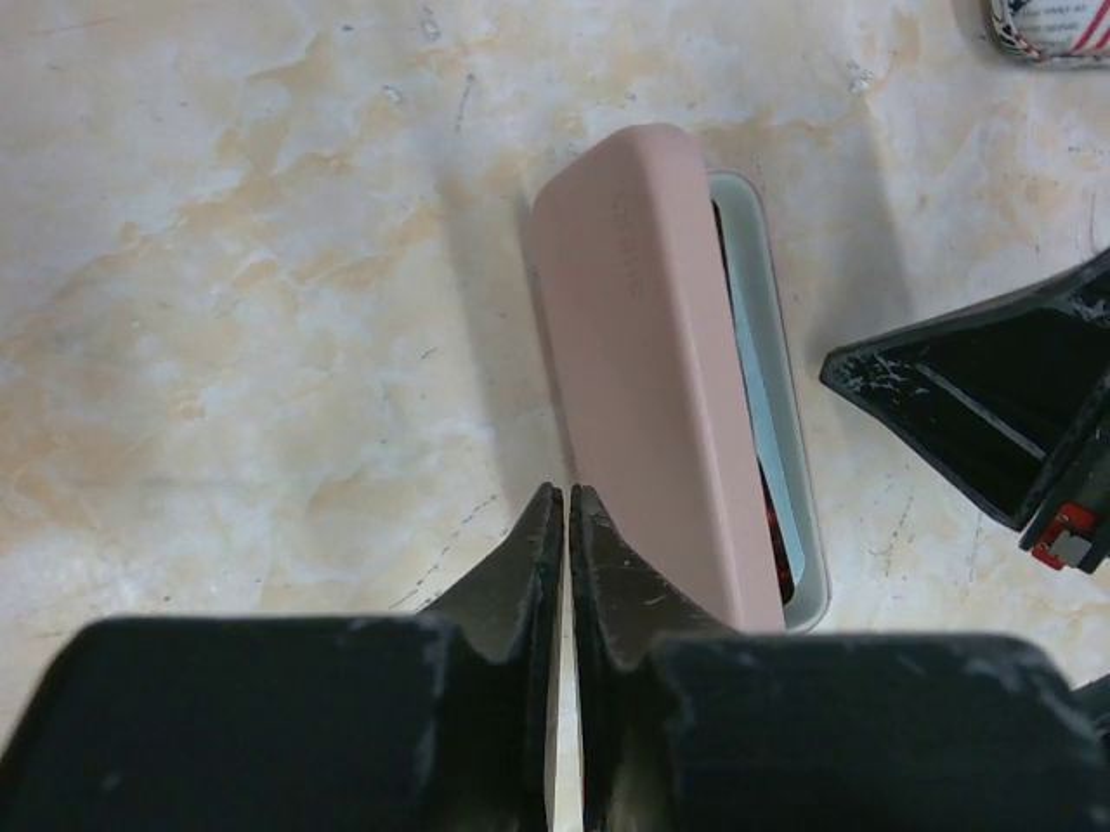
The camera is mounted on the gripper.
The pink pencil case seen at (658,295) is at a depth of 14.9cm.
